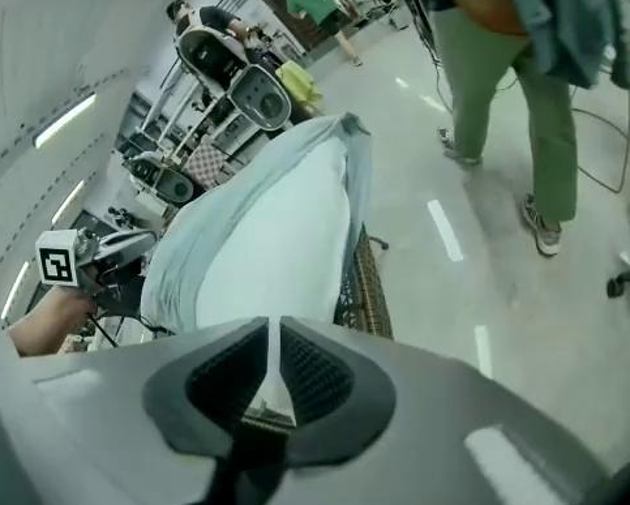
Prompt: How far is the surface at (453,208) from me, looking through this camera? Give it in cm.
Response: 85.8 centimetres

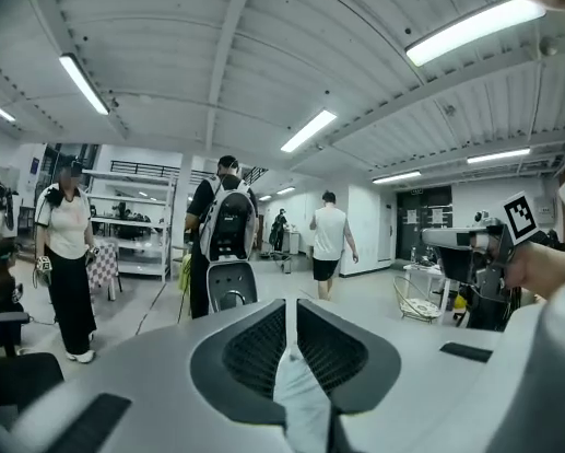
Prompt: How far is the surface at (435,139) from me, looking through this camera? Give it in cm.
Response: 201.5 centimetres

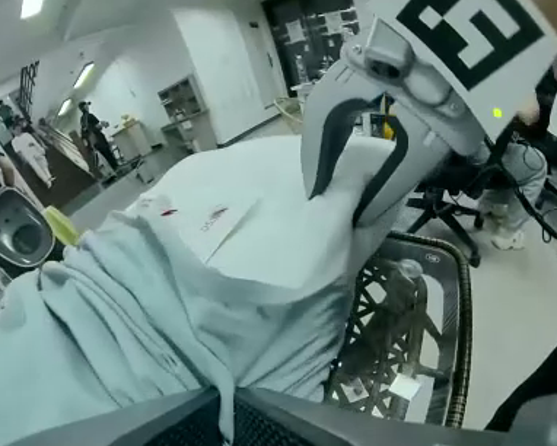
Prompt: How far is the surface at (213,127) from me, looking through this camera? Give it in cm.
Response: 358.8 centimetres

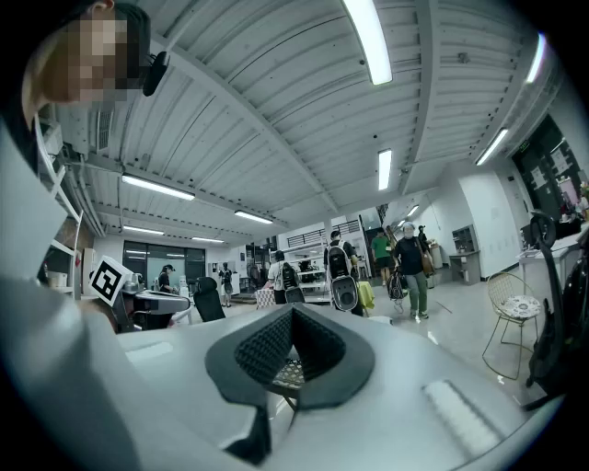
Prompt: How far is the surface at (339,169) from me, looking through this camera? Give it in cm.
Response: 250.3 centimetres

